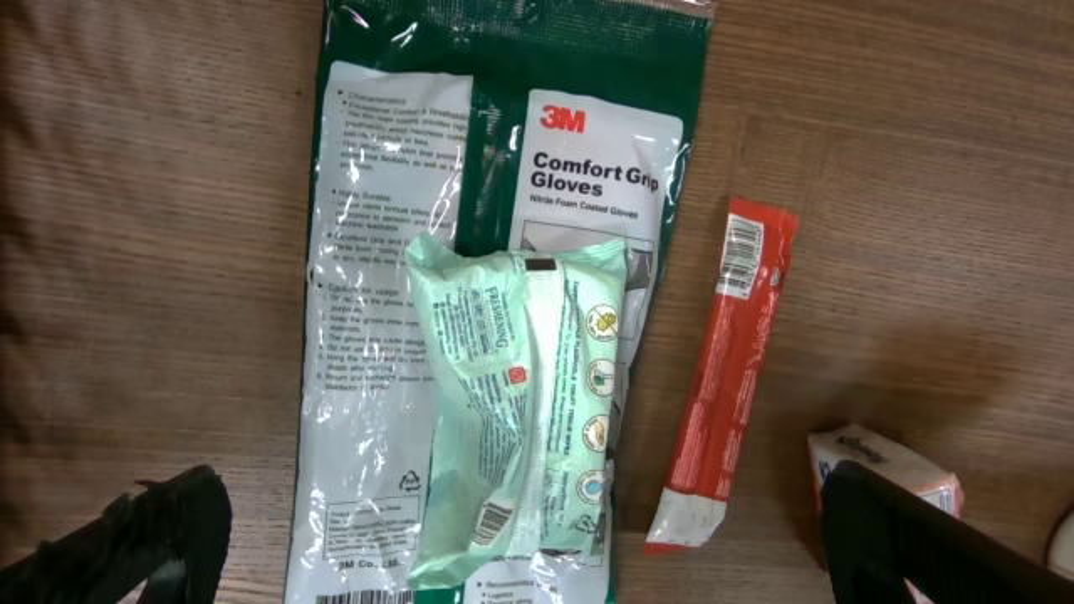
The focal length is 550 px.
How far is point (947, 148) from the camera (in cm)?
23.4
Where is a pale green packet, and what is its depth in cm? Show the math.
Pixel: (516, 307)
Edge pixels: (516, 252), (516, 554)
Size in the image = 554 - 252 = 302 px
Real size ≈ 10.8 cm
Distance = focal length × real size / size in the image = 550 × 10.8 / 302 = 19.7 cm
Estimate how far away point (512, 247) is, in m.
0.201
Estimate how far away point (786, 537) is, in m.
0.250
